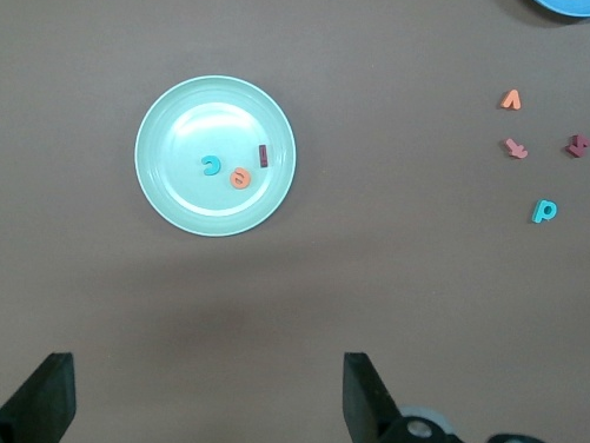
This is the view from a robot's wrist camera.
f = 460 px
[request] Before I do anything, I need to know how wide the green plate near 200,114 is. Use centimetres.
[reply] Approx. 19.8 cm.
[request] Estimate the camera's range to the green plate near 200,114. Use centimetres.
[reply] Approx. 57.2 cm.
